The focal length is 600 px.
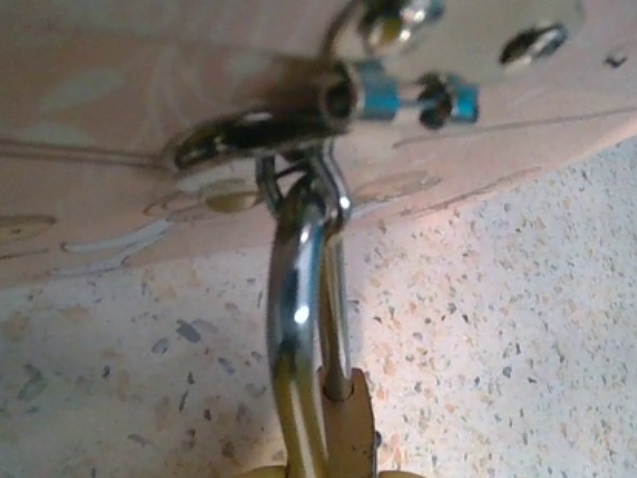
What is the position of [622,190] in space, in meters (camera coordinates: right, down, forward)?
(0.132, -0.021, 0.261)

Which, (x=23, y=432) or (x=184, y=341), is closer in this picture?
(x=23, y=432)

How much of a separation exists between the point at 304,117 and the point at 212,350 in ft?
0.204

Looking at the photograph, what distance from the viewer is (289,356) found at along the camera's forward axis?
0.195ft

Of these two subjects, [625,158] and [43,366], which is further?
[625,158]

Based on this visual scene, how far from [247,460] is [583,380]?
0.130 metres

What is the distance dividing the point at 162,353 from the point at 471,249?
10.0 cm

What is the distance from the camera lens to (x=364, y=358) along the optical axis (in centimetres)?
13.0

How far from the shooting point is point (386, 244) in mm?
147

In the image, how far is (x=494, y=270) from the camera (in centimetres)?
17.4

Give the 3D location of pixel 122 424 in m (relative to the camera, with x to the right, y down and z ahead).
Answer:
(-0.031, 0.029, 0.092)

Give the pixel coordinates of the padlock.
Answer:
[346,437]

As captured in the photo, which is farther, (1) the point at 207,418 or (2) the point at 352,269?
(2) the point at 352,269

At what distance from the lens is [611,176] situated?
257mm

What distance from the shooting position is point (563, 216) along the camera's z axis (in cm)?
21.6

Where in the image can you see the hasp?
(279, 124)

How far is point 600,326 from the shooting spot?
0.685ft

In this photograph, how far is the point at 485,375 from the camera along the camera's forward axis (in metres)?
0.156

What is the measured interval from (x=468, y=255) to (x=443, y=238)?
11mm
